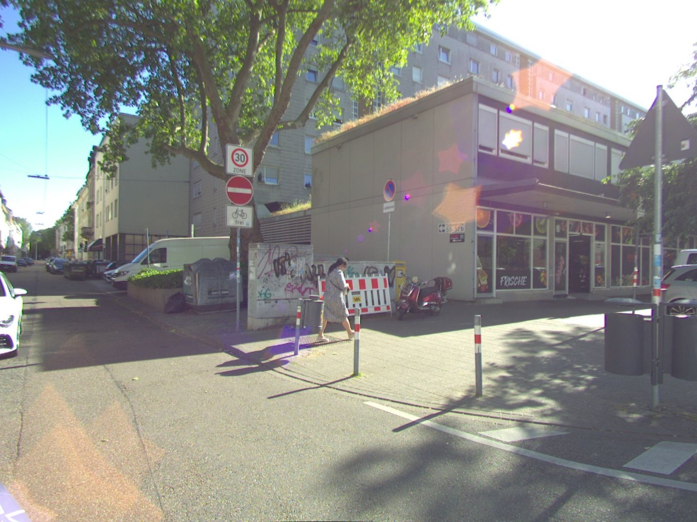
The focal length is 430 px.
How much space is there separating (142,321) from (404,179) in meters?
10.5

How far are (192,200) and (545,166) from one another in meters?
31.0

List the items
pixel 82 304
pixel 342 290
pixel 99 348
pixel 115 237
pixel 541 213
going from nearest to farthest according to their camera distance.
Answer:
pixel 342 290, pixel 99 348, pixel 541 213, pixel 82 304, pixel 115 237

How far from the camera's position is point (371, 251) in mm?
18361

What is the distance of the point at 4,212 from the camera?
75.5 meters

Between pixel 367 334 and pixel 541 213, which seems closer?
pixel 367 334

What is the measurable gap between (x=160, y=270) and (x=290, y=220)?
24.5 ft

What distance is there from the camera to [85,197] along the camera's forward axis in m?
64.5

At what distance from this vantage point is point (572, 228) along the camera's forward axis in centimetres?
1787

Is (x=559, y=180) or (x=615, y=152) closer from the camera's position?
(x=559, y=180)

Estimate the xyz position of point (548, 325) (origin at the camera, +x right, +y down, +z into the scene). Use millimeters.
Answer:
(4877, 1528, 10947)

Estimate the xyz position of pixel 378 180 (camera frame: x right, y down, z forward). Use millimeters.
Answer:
(1224, -3238, 18025)

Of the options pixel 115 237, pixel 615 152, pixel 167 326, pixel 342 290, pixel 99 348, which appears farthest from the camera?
pixel 115 237

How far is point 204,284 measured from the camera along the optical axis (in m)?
12.6

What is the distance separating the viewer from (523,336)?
9225 mm

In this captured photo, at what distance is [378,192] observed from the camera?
59.3 ft

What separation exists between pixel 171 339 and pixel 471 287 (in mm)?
9196

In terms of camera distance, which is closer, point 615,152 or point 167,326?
point 167,326

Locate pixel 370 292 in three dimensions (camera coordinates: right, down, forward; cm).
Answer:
(54, 78, 1096)

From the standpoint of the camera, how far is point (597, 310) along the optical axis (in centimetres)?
1494

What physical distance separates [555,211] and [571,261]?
252 cm

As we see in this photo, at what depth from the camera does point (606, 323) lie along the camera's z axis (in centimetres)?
1150

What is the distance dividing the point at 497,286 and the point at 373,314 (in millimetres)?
5996
